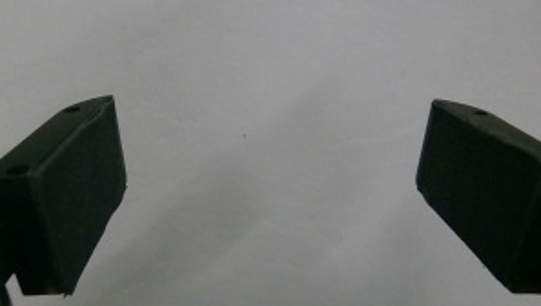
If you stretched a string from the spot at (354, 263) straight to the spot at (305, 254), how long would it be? about 18 mm
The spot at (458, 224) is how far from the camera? about 92 mm
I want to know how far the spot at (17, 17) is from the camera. about 160 mm
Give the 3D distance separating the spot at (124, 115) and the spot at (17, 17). about 66 mm
